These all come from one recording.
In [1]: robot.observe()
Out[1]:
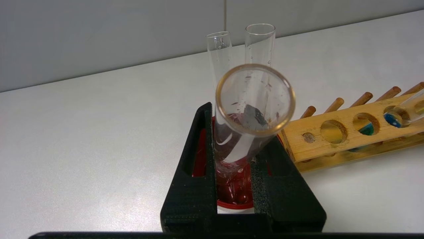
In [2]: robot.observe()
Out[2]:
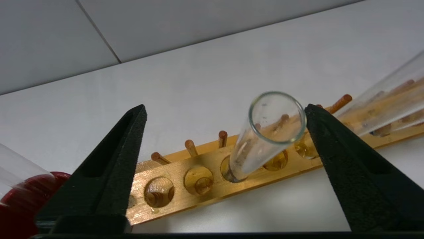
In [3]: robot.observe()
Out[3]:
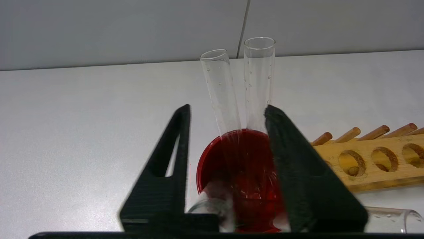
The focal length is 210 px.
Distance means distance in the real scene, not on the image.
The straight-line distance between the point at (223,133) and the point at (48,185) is 21.0cm.
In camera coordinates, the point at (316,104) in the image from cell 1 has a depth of 29.2cm.
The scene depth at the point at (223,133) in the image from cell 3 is 17.9cm.
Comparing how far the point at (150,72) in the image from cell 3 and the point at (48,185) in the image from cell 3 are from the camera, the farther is the point at (150,72) in the image from cell 3.
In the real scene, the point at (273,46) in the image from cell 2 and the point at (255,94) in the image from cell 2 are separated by 8.5cm, point to point.
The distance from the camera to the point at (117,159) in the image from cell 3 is 25.5cm.
